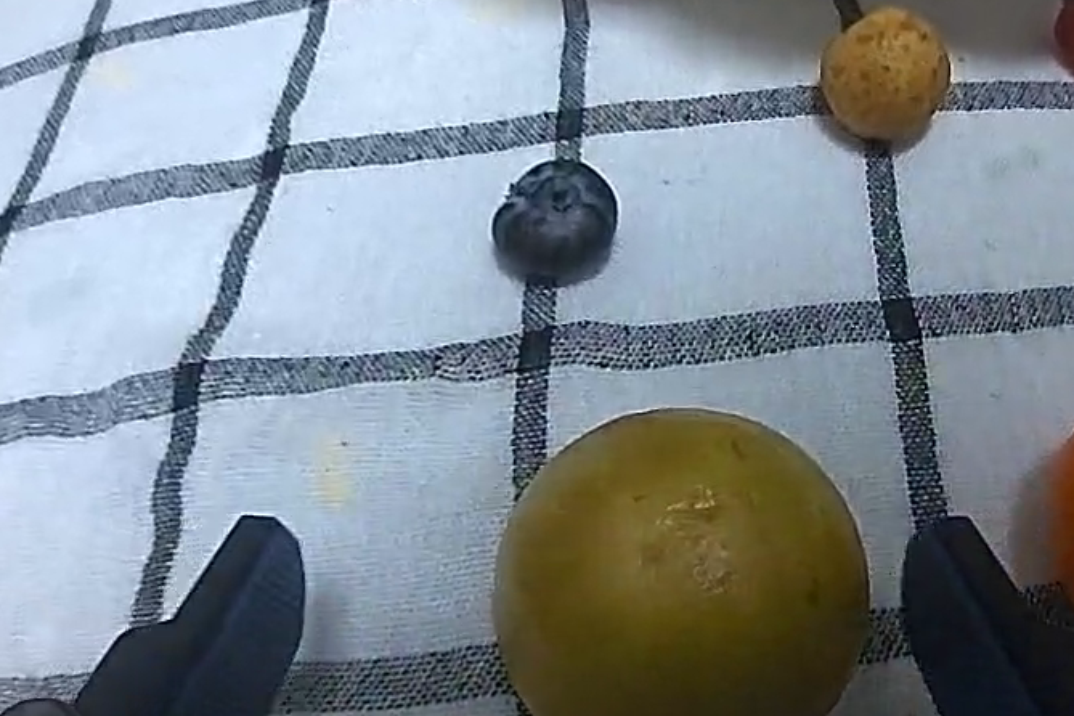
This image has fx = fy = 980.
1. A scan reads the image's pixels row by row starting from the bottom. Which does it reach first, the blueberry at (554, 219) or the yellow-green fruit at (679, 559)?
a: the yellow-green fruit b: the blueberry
a
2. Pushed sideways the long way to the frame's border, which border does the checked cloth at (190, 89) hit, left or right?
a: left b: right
b
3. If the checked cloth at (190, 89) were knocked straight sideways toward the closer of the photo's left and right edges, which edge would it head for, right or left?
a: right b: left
b
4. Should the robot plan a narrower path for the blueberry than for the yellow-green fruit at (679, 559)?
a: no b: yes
b
